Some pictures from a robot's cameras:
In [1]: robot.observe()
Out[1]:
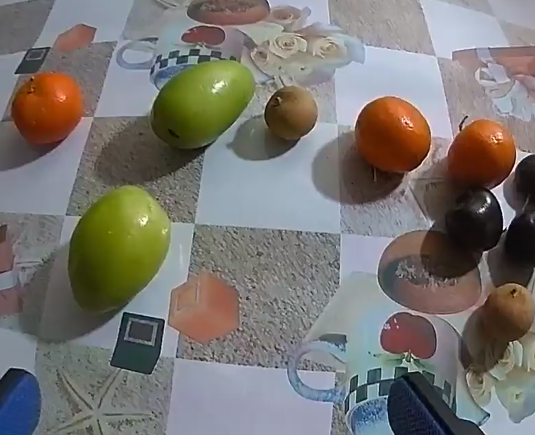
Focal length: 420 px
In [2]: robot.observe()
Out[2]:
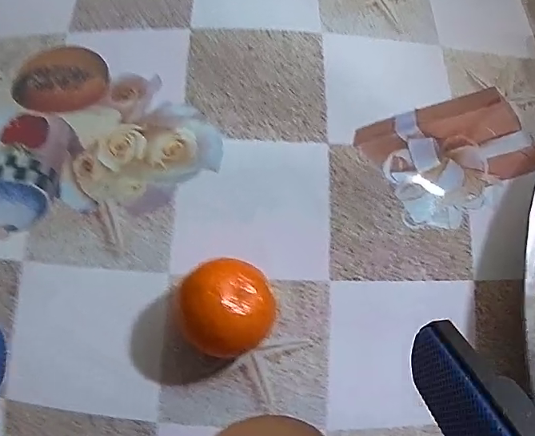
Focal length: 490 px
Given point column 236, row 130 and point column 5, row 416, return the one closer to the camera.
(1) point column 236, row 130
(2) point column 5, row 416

(2)

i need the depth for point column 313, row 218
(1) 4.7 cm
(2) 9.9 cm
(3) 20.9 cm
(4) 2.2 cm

(3)

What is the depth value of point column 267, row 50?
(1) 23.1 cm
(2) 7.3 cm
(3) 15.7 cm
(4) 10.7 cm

(1)

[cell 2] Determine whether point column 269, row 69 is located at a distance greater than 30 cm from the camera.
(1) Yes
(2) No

(2)

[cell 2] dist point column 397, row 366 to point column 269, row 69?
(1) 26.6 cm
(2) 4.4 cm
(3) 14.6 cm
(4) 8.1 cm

(3)

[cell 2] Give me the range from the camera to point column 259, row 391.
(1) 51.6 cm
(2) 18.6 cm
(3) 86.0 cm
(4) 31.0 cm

(2)

